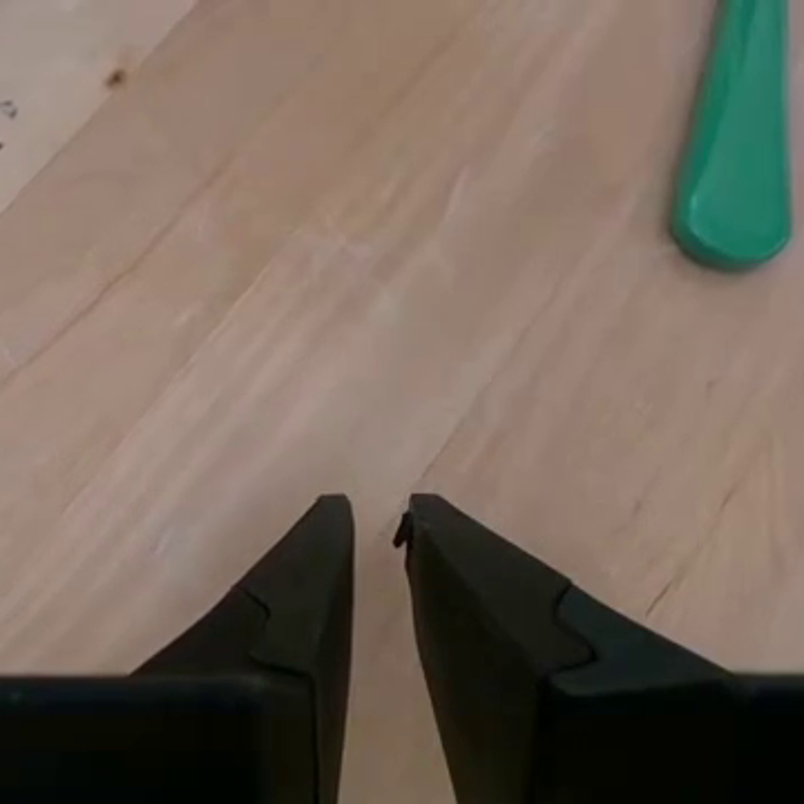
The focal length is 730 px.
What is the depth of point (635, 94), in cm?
15.0
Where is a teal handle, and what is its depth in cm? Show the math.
Location: (735, 179)
Edges: (691, 136), (787, 136)
Size in the image = 787 - 691 = 96 px
Real size: about 1.9 cm
Depth = focal length * real size / size in the image = 730 * 1.9 / 96 = 14.4 cm
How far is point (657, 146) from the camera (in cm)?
14.8
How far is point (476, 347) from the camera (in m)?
0.137
